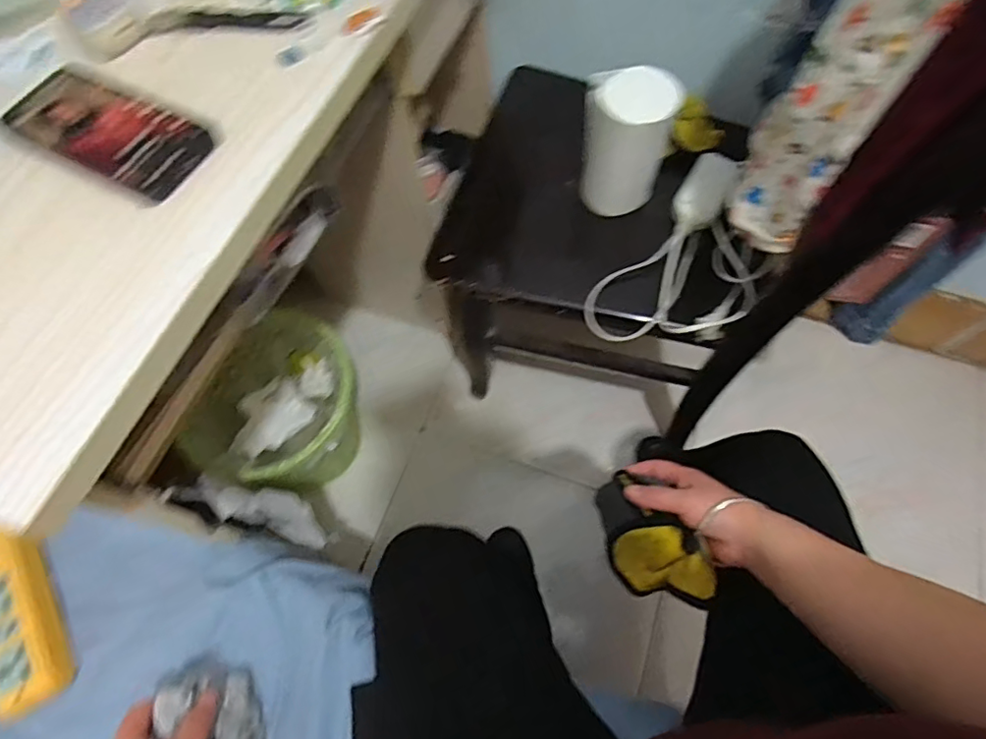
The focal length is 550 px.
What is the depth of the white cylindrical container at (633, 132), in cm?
68.3
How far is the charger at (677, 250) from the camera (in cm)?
68.4
